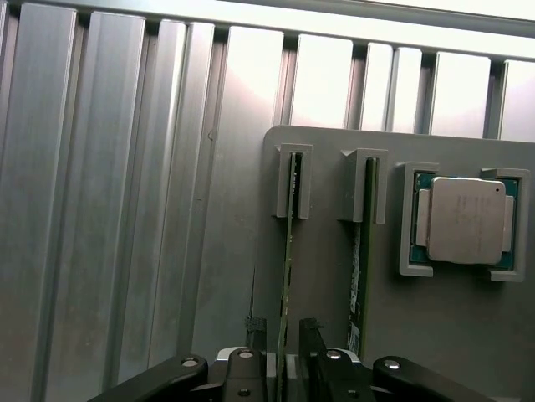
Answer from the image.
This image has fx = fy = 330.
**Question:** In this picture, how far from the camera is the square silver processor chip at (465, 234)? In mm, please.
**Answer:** 163 mm.

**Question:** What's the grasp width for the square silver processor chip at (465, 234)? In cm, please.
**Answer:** About 4 cm across.

